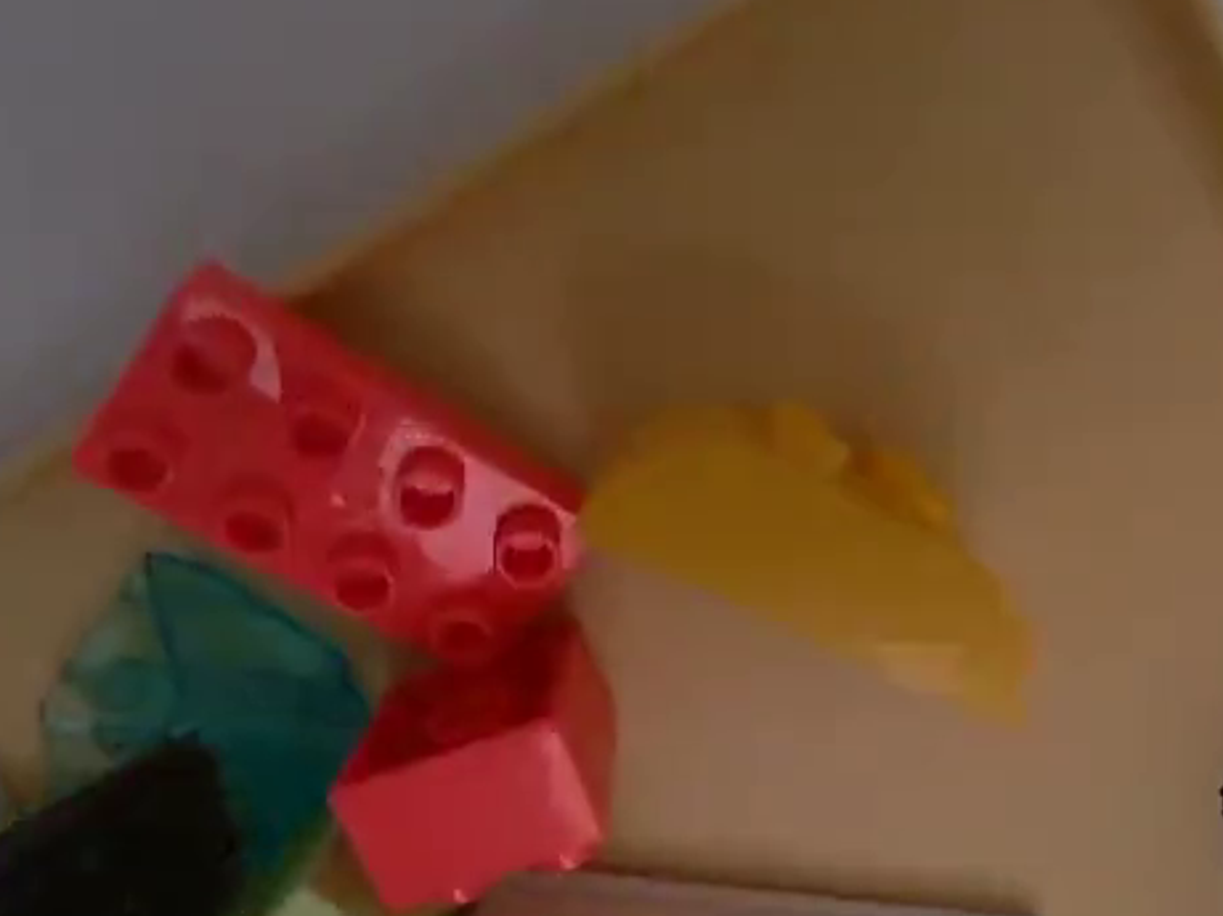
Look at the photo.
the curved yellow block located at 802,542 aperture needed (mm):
29
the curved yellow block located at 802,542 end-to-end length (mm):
59
